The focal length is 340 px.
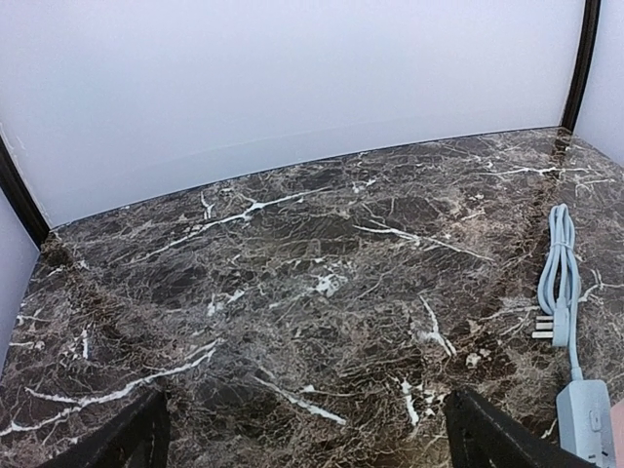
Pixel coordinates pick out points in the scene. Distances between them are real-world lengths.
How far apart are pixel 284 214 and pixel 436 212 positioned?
19.6 centimetres

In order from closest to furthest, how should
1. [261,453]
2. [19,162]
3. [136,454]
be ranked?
[136,454] < [261,453] < [19,162]

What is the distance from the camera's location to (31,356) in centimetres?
27.5

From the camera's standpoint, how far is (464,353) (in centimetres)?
25.9

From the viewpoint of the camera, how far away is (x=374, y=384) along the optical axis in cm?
25.0

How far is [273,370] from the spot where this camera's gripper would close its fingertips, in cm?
18.8

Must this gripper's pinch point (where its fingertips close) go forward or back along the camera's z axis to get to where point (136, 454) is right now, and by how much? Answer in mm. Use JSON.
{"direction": "back", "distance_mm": 22}

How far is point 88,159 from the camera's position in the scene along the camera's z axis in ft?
1.436

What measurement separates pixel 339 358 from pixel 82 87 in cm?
47.7

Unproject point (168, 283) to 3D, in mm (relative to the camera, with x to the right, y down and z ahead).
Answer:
(-151, 54, 351)

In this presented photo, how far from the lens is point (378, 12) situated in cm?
41.6

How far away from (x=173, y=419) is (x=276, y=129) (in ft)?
1.373

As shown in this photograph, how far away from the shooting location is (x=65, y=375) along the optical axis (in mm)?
260

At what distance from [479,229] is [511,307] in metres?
0.120

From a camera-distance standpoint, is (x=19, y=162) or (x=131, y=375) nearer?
(x=131, y=375)

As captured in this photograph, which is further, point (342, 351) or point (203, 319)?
point (203, 319)

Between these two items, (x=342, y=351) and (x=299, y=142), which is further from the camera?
(x=299, y=142)

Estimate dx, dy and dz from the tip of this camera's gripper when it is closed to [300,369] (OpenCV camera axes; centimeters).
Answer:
(-0.5, 5.9, 17.5)

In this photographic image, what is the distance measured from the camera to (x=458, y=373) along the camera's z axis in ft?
0.809

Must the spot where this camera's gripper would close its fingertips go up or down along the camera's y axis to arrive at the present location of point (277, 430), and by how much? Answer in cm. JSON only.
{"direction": "down", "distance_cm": 9.6}

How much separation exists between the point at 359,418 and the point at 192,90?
1.465ft

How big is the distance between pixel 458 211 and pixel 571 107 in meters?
0.593

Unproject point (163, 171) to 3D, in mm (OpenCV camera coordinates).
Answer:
(-220, -101, 489)

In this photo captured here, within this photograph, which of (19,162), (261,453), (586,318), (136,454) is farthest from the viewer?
(19,162)

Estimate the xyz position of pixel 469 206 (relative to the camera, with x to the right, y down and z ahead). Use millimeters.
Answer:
(223, -39, 411)

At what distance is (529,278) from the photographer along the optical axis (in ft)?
1.017

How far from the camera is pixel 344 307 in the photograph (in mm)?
312
